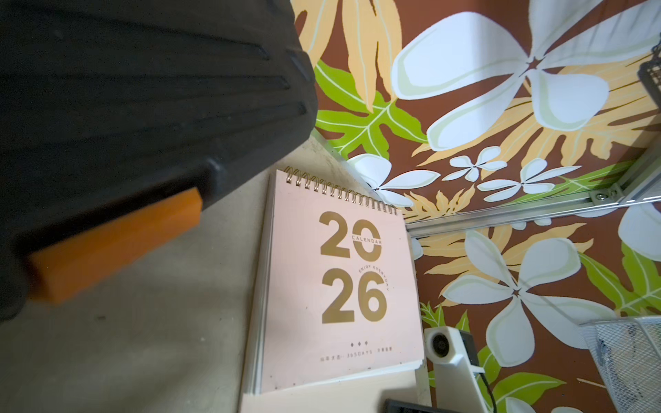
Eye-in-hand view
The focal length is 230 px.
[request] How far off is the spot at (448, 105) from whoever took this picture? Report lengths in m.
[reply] 0.295
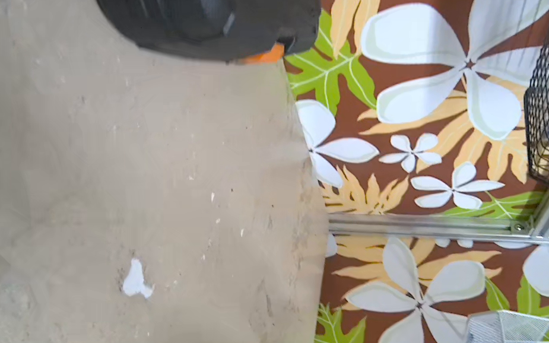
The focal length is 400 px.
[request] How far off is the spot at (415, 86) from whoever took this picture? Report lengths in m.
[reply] 0.565
